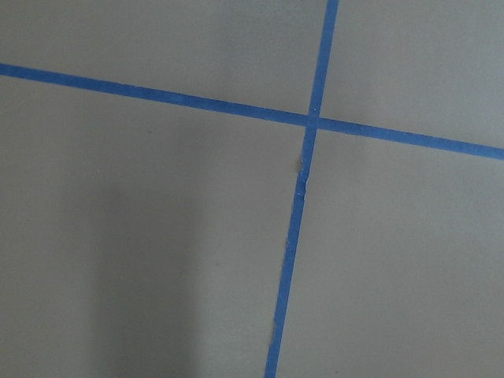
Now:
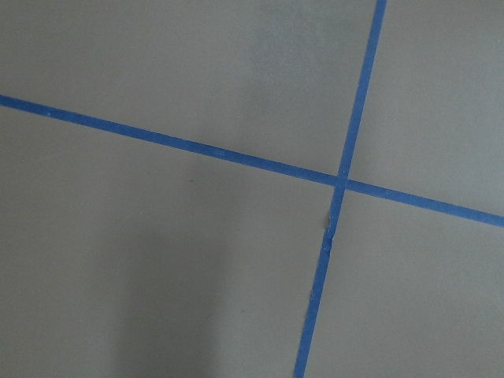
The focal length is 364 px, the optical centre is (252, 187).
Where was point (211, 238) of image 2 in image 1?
[177, 191]
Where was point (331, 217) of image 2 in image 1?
[303, 160]
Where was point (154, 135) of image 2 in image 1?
[103, 84]
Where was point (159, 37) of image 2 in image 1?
out of view
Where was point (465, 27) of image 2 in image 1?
out of view
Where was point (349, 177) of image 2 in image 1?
[320, 115]
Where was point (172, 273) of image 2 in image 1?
[138, 232]
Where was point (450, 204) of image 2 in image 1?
[430, 136]
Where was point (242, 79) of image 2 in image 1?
[195, 12]
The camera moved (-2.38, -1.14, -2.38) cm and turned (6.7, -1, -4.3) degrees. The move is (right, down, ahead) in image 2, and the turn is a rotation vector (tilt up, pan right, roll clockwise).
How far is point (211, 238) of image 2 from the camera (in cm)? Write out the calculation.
Match in image 1: (177, 191)
Lens distortion: small
Corrected for the turn = (177, 191) rotated by (-6.7, 1, 4.3) degrees = (181, 228)
Shift in x = 181 - 211 = -30 px
Pixels from centre = 181 - 252 = -71 px
Depth = (focal length * move right - pixels from centre * move ahead) / shift = (364 * (-2.38) - (-71) * (-2.38)) / (-30) = (-866.32 - 168.98) / (-30) = -1035.3 / (-30) = 34.5 cm
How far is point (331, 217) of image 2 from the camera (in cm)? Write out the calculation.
Match in image 1: (303, 160)
Lens distortion: small
Corrected for the turn = (303, 160) rotated by (-6.7, 1, 4.3) degrees = (310, 207)
Shift in x = 310 - 331 = -21 px
Pixels from centre = 310 - 252 = 58 px
Depth = (focal length * move right - pixels from centre * move ahead) / shift = (364 * (-2.38) - 58 * (-2.38)) / (-21) = (-866.32 - (-138.04)) / (-21) = -728.28 / (-21) = 34.7 cm
